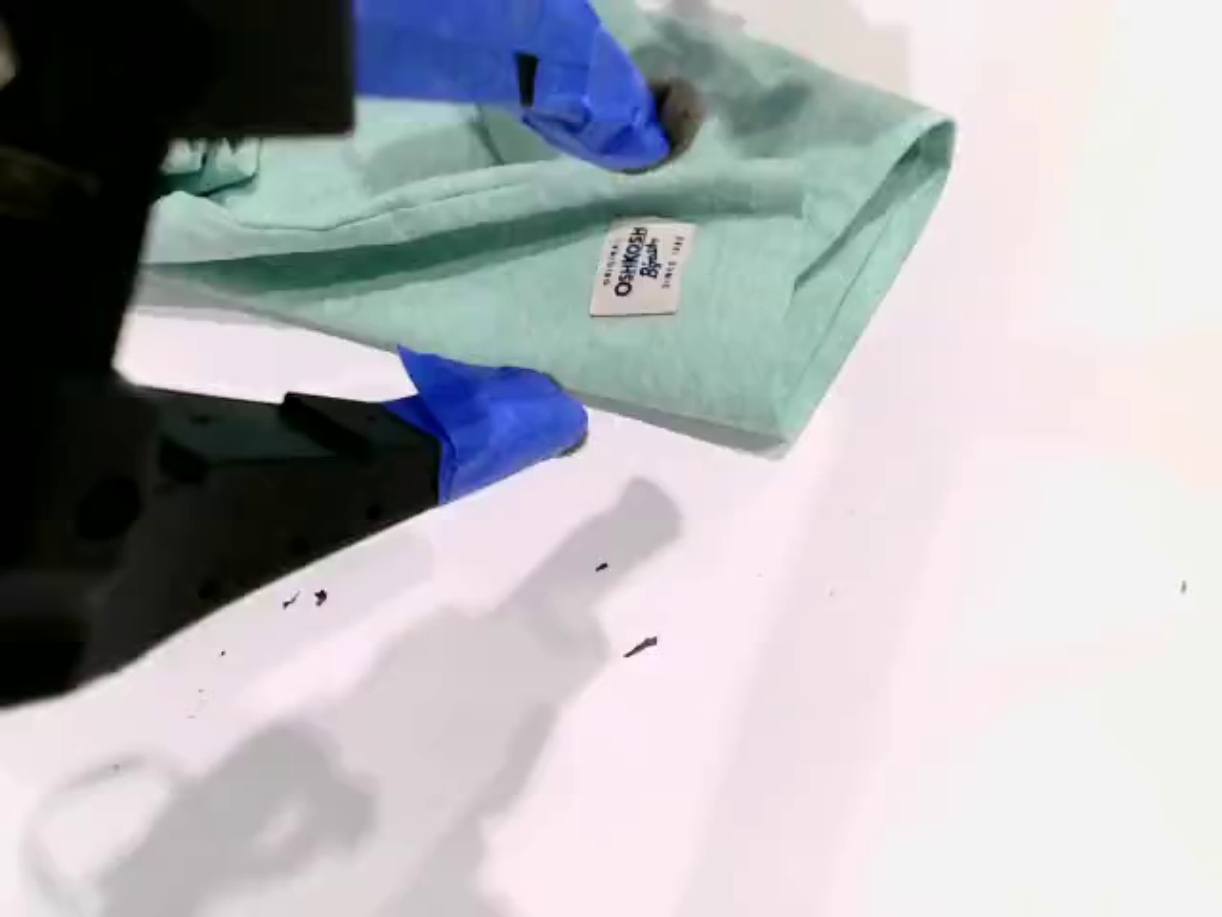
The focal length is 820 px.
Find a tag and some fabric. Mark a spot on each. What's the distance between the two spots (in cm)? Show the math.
Tag: pixel (642, 274), depth ≈ 16.7 cm
Fabric: pixel (802, 211), depth ≈ 16.5 cm
Gap across the image ≈ 3.5 cm
Depth gap = 16.7 - 16.5 = 0.2 cm
Total distance = sqrt(gap across the image^2 + depth gap^2) = sqrt(3.5^2 + 0.2^2) = 3.5 cm
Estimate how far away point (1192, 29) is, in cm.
18.5
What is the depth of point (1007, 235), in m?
0.175
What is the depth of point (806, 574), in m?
0.157
